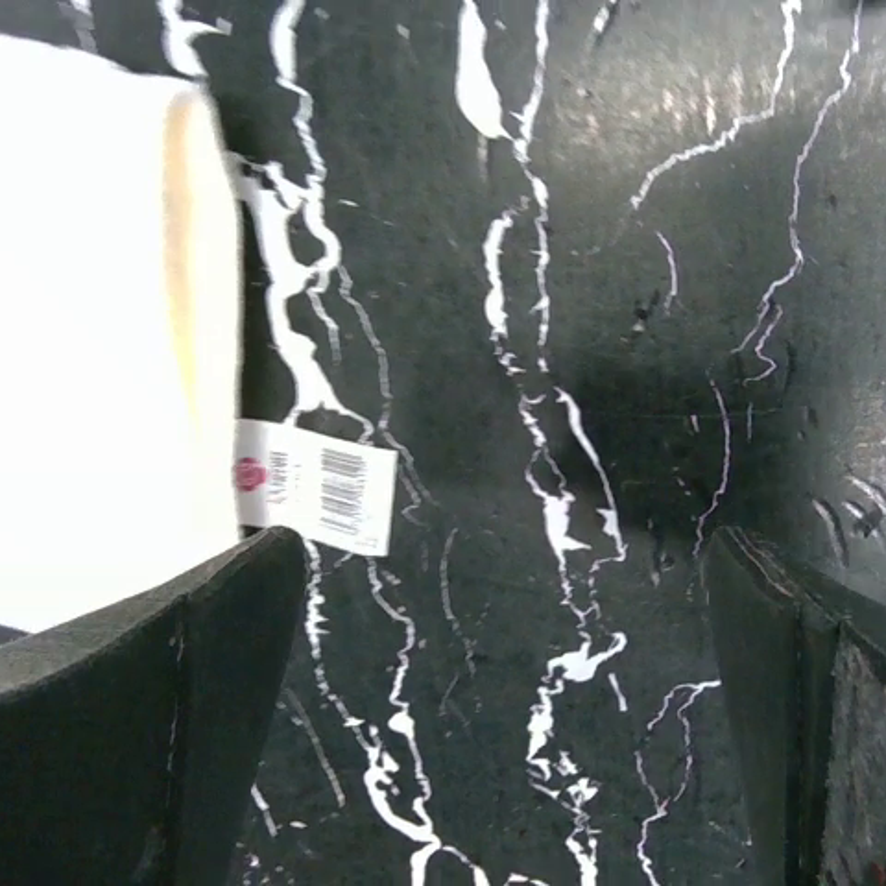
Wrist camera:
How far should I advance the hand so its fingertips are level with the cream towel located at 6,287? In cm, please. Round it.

7 cm.

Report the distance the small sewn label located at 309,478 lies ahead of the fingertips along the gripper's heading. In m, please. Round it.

0.04 m.

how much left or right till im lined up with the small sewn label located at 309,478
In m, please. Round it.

Left by 0.05 m.

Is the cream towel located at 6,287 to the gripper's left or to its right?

Left.

